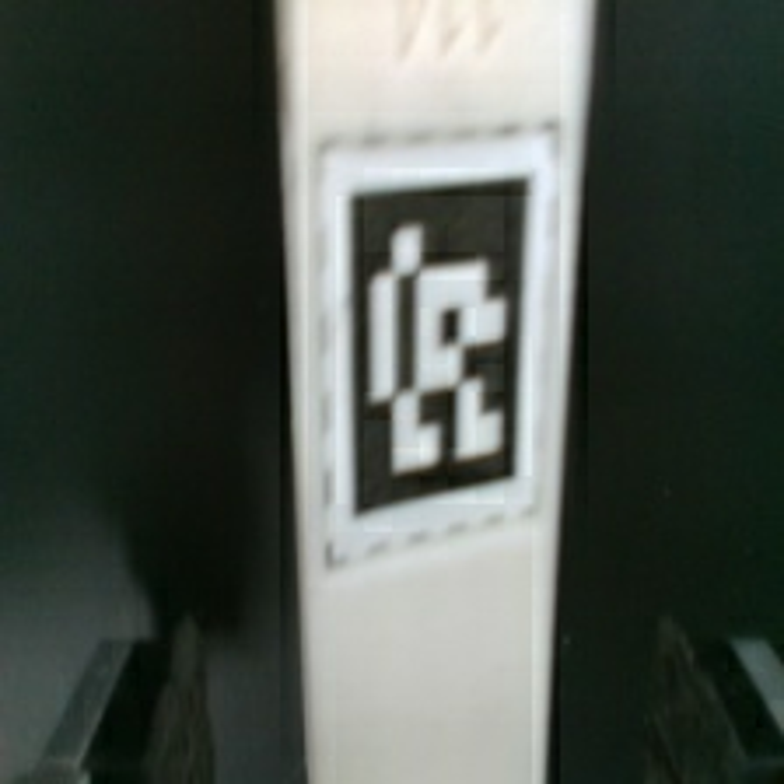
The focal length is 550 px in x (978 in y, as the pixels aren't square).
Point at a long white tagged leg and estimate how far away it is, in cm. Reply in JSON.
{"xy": [435, 148], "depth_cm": 5.6}
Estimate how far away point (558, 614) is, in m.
0.108
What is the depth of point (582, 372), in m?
0.099
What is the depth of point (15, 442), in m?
0.079
